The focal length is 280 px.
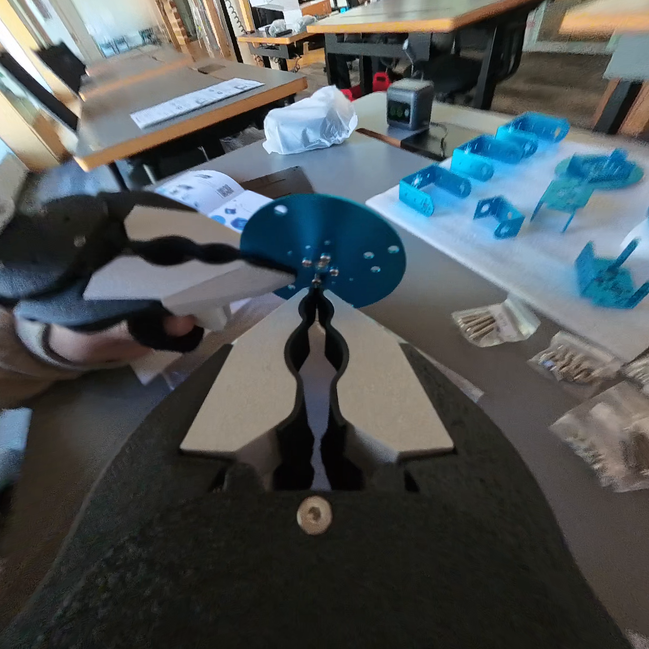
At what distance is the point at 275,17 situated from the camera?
8.405 ft

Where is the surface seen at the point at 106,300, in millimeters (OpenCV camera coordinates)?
(-105, -12, 134)

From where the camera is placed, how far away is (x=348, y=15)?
65.55 inches

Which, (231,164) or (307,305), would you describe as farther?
(231,164)

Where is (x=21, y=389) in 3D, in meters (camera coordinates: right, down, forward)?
(-0.283, 0.060, 0.259)

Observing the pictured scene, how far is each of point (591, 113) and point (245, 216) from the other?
9.304 ft

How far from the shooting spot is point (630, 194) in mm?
305

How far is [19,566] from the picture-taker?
189 millimetres

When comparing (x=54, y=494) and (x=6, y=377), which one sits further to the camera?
(x=6, y=377)

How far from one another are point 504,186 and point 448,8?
1470 millimetres

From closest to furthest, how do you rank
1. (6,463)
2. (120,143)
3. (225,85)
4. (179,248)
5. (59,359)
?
(179,248), (59,359), (6,463), (120,143), (225,85)

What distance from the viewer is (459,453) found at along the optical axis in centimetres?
6.4

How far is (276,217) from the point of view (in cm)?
11.7

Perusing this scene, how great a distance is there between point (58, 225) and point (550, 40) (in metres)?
4.76

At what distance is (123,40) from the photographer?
4.71 metres

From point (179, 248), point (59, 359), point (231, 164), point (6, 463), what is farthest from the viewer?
point (231, 164)

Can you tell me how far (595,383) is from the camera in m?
0.20

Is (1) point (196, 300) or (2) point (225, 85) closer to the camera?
(1) point (196, 300)

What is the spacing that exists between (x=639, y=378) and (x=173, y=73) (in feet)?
7.01

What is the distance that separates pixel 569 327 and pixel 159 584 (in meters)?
0.29

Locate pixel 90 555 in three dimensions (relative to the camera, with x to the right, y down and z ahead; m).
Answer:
(-0.040, 0.039, 0.048)

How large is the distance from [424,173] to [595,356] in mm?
280

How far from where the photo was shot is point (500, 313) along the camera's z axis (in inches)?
9.58
